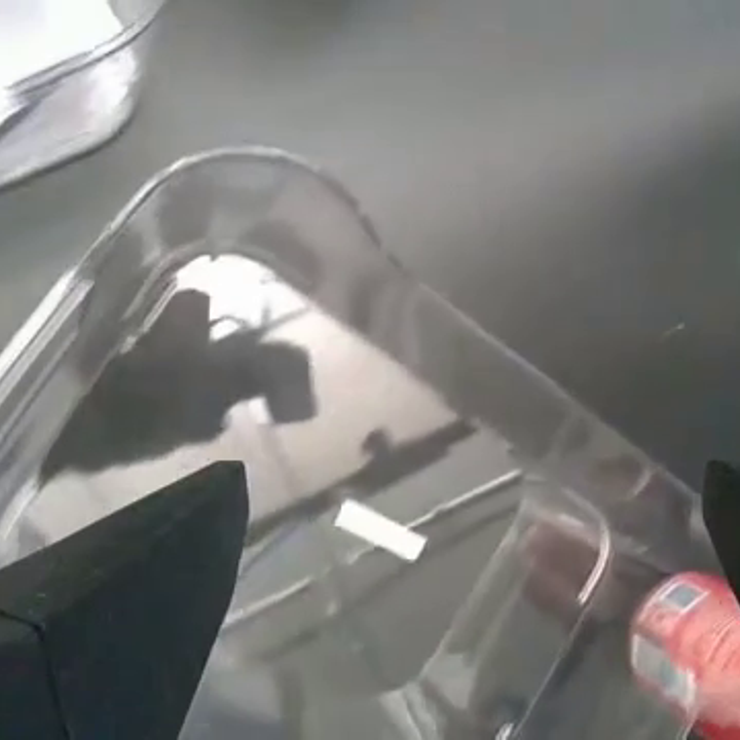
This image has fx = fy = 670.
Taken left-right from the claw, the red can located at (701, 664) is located 0.107 m to the right.
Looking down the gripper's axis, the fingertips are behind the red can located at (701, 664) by 0.116 m.
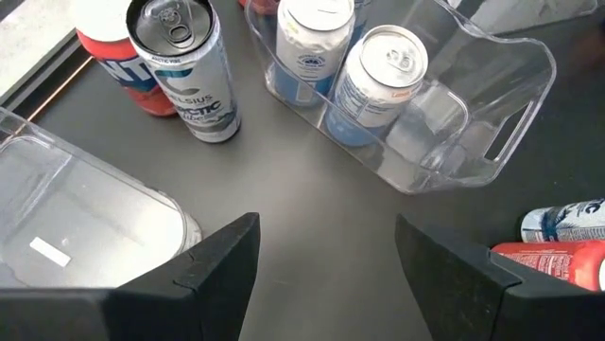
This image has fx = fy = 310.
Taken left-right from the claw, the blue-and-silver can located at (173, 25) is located 0.094 m to the left.
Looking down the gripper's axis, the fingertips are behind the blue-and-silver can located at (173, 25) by 0.117 m.
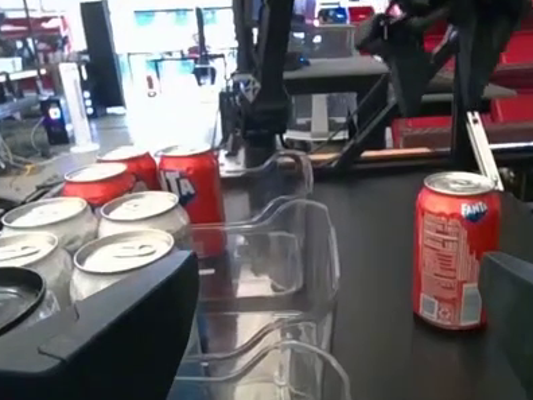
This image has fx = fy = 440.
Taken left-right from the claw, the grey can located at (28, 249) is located 0.179 m to the left.
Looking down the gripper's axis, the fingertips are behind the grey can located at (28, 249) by 0.135 m.
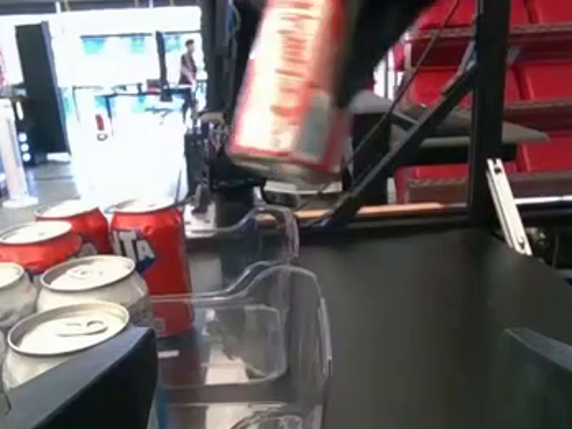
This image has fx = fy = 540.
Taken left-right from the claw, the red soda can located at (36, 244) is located 0.202 m to the left.
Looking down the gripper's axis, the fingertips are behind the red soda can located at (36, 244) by 0.278 m.
